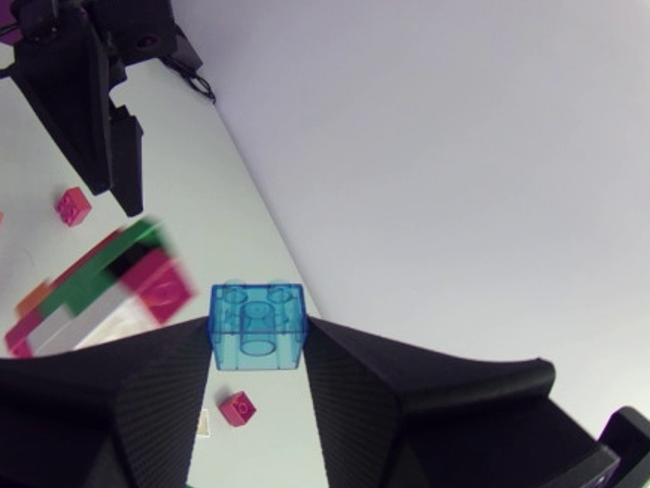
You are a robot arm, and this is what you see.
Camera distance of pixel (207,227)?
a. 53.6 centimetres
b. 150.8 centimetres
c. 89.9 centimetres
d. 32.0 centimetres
a

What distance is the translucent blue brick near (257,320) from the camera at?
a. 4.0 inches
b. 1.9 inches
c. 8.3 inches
a

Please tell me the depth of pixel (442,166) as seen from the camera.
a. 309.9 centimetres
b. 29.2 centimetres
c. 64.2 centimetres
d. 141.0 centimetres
c

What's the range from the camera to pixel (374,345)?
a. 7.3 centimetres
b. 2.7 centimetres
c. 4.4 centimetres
a

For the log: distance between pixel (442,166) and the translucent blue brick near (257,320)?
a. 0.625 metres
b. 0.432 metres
a

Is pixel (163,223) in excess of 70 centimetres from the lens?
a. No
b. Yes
a

